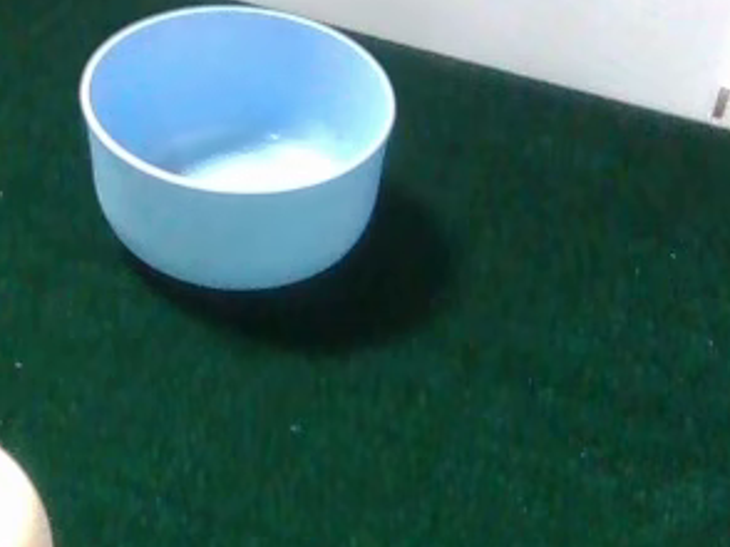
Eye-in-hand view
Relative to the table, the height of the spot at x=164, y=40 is 5 centimeters.
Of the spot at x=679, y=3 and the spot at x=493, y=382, the spot at x=679, y=3 is higher.
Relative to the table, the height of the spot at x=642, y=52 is 2 centimeters.
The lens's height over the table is 38 centimeters.
